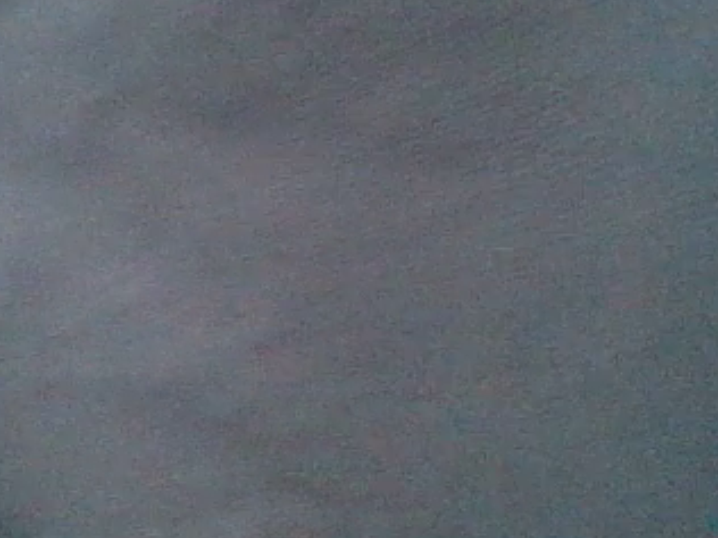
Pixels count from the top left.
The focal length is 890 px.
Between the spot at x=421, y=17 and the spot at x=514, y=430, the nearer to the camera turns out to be the spot at x=514, y=430.
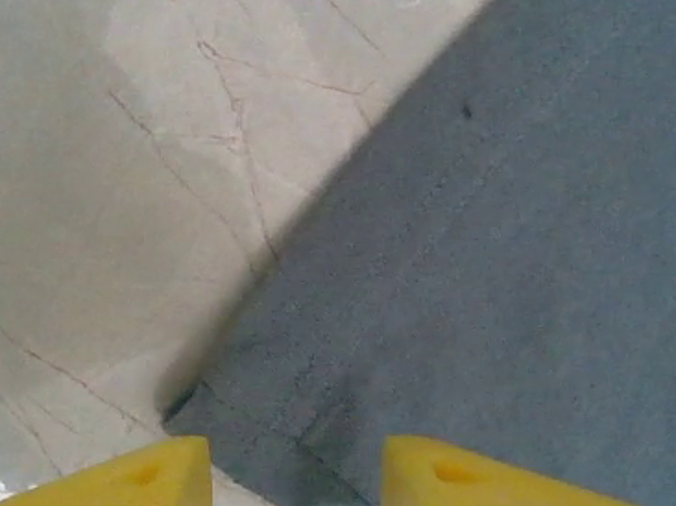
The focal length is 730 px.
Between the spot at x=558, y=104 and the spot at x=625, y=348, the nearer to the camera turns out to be the spot at x=558, y=104.
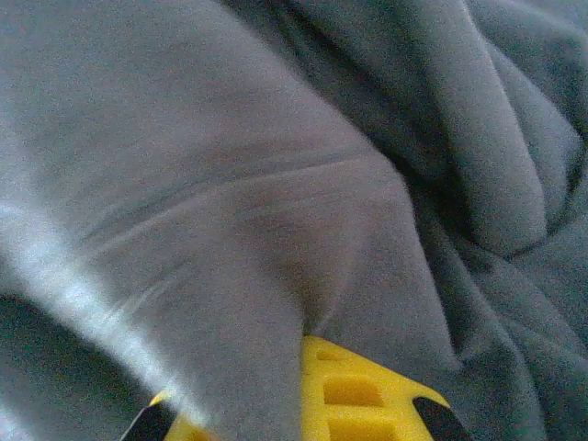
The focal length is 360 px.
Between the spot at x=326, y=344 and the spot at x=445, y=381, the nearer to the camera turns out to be the spot at x=326, y=344.
